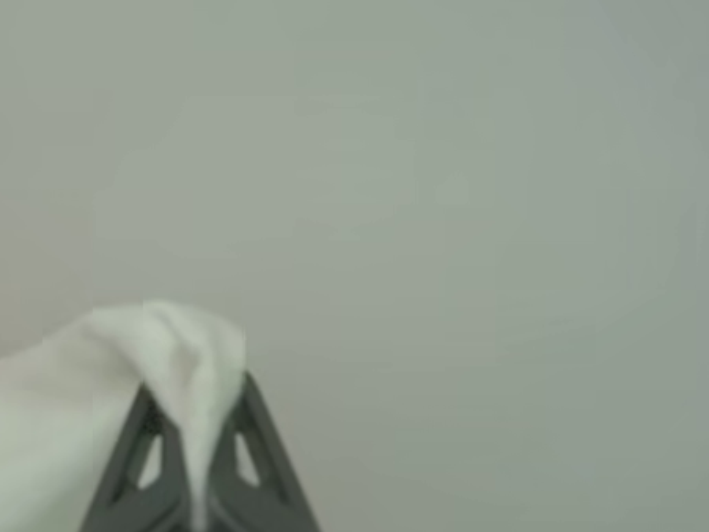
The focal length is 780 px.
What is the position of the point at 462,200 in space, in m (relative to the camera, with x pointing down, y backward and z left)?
(-0.022, -0.280, -0.036)

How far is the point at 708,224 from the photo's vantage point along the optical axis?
288 millimetres

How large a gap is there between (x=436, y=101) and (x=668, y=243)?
9.4cm

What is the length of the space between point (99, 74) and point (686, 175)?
200mm

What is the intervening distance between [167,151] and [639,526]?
23.2 cm

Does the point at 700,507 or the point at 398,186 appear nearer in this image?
the point at 398,186

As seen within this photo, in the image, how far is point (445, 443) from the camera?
0.303 meters

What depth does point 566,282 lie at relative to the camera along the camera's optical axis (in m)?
0.290

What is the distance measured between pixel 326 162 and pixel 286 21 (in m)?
0.048

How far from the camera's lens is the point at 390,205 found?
27.9cm

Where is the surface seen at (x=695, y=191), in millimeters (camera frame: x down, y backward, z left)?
(-24, -285, -111)

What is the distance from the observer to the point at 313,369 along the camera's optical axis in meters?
0.292

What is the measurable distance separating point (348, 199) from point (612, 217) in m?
0.089

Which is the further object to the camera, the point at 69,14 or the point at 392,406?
the point at 392,406

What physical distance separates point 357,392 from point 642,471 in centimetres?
11.2

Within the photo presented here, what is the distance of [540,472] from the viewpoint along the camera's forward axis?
1.013 ft

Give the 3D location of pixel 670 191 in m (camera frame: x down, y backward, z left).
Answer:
(-0.024, -0.285, -0.103)

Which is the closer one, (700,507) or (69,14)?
(69,14)

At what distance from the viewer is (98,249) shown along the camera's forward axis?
10.79 inches

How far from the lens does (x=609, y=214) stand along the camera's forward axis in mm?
285

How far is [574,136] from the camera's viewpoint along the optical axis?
10.94 inches
